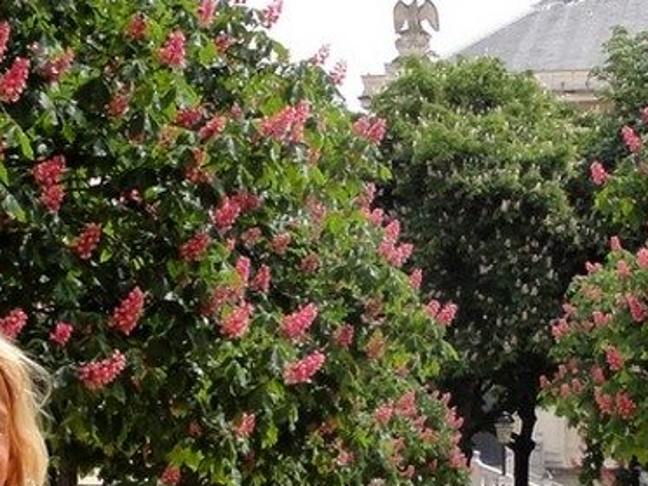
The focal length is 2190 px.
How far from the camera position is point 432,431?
40099 millimetres

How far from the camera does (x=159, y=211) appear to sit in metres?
15.2

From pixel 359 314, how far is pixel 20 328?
43.7 feet

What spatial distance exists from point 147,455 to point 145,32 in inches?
188

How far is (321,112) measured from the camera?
17.0 m

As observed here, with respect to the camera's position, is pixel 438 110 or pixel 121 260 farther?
pixel 438 110

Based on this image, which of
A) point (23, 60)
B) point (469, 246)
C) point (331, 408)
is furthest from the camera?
point (469, 246)

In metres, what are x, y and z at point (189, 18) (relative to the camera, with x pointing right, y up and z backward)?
(-1.00, 1.66, -16.35)

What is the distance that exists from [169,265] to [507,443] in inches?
1628

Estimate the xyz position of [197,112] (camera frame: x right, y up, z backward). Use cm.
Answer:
(-90, 93, -1565)

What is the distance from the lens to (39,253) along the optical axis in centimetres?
1425

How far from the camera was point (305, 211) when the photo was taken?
19.6 meters

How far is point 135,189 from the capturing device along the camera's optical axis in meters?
15.1

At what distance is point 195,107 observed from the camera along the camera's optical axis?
15585 mm

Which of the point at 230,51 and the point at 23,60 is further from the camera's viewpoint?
the point at 230,51

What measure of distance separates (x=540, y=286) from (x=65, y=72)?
3965cm

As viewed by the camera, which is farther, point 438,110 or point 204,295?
point 438,110

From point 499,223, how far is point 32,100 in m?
40.2

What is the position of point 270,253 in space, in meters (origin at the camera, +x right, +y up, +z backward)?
(-0.46, -0.09, -18.99)

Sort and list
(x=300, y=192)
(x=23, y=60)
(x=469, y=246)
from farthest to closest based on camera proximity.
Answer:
(x=469, y=246), (x=300, y=192), (x=23, y=60)

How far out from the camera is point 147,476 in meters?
19.9

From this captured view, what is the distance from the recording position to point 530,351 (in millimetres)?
52640

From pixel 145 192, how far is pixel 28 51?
1.55 metres
